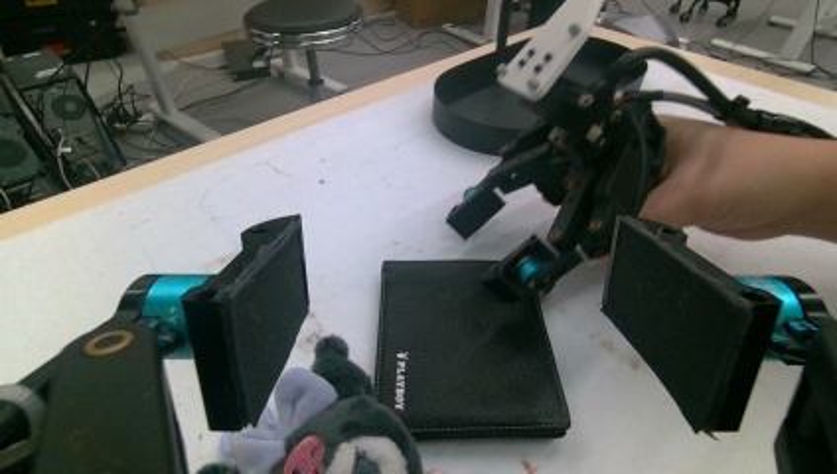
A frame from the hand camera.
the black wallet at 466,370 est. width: 94 millimetres
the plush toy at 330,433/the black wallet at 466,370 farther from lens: the black wallet
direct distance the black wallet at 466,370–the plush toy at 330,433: 88 millimetres
